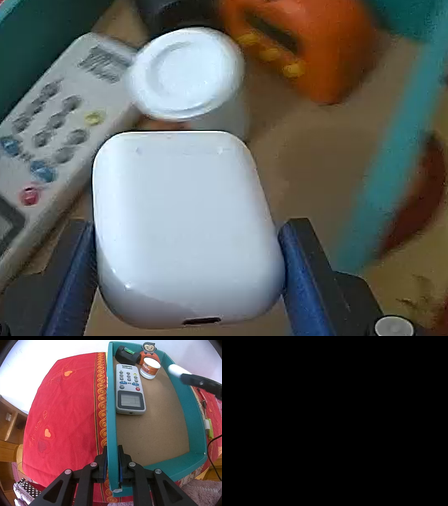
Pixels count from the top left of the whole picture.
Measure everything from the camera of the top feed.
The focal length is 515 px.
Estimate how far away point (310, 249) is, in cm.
10.1
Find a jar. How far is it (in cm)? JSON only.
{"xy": [186, 74], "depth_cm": 19.6}
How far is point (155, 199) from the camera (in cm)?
11.5
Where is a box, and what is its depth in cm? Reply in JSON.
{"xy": [400, 142], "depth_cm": 15.7}
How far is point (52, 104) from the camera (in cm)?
23.6
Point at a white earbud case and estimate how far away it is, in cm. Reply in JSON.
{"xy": [186, 223], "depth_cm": 11.1}
